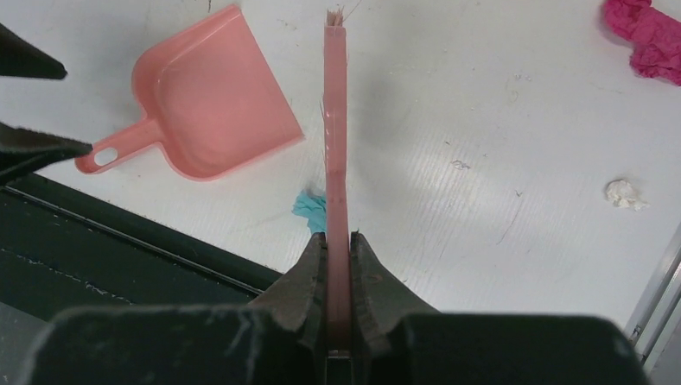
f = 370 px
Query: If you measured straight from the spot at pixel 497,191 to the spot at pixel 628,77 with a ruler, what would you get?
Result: 14.9 centimetres
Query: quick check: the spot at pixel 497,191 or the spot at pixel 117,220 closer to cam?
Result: The spot at pixel 497,191
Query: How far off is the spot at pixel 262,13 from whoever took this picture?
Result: 35.7 centimetres
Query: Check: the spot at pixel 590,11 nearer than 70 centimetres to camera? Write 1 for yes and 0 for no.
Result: 1
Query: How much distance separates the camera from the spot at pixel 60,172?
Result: 40.5 centimetres
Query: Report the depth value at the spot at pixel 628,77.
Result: 32.3 centimetres
